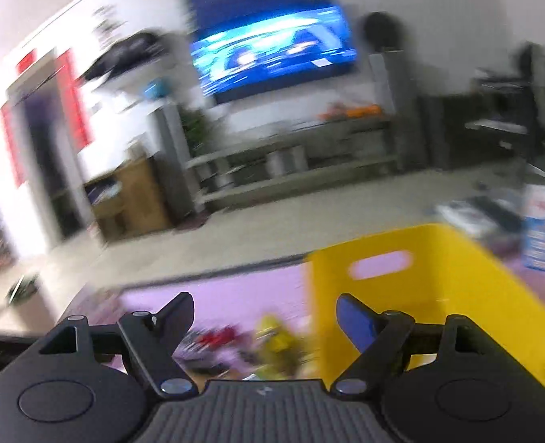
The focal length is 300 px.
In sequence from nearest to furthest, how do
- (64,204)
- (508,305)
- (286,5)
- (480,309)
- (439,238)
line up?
(508,305), (480,309), (439,238), (286,5), (64,204)

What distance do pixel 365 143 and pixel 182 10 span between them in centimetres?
196.6

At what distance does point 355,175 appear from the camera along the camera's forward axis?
2406 millimetres

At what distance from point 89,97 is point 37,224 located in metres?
1.864

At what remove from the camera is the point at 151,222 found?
2420 mm

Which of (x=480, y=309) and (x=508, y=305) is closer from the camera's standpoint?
(x=508, y=305)

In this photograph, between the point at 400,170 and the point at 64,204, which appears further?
the point at 64,204

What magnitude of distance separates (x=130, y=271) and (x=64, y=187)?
2.353m

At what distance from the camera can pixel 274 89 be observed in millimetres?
2253

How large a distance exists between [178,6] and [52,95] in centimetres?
204.0

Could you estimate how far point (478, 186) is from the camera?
1.633 m

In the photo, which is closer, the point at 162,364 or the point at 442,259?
the point at 162,364

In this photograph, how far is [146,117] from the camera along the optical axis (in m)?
2.439

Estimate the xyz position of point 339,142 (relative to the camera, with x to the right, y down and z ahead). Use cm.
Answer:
(55.5, -65.1, 236.9)

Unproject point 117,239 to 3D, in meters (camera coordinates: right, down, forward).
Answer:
(-1.437, 0.162, 2.521)

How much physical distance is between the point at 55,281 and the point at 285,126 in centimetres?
239.5

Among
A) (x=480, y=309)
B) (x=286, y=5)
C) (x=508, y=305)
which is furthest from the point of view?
(x=286, y=5)

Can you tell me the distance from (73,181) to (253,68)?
268.5cm

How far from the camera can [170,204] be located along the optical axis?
2.504 metres

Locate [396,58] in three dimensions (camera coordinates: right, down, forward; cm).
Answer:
(97.2, -127.3, 194.5)

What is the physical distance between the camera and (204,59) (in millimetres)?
2188

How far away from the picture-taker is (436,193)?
5.737ft

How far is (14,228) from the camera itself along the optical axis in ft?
10.043
